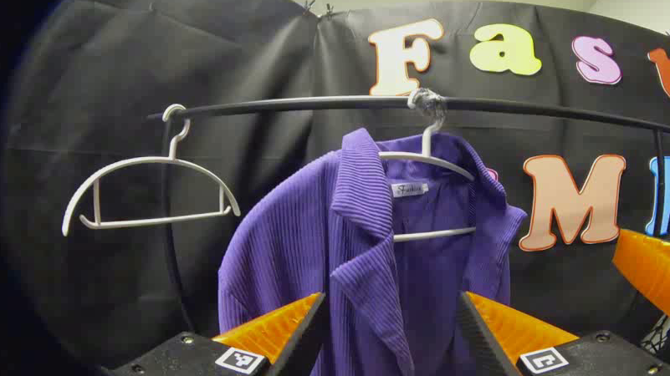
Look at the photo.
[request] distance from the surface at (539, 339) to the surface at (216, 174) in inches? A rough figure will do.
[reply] 26 inches.
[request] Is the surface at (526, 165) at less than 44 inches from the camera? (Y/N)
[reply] Y.
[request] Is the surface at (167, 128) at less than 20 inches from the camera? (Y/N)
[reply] Y.
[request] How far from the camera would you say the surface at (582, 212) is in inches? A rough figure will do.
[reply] 17 inches.
